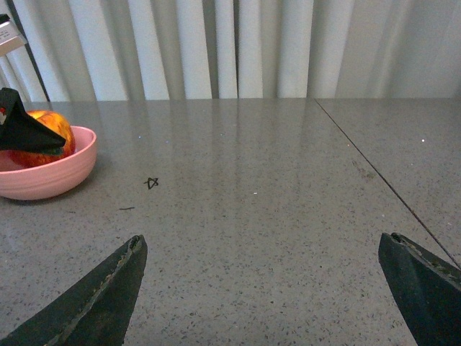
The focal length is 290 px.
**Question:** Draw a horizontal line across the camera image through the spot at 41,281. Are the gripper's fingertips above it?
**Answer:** yes

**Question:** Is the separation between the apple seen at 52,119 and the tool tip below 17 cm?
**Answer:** no

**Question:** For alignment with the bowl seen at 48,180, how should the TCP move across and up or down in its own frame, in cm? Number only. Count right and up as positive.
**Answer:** -20.5, -8.8

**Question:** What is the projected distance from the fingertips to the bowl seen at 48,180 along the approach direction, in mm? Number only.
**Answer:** 186

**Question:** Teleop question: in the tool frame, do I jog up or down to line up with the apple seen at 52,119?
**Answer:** down

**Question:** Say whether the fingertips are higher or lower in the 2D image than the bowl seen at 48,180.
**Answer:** lower

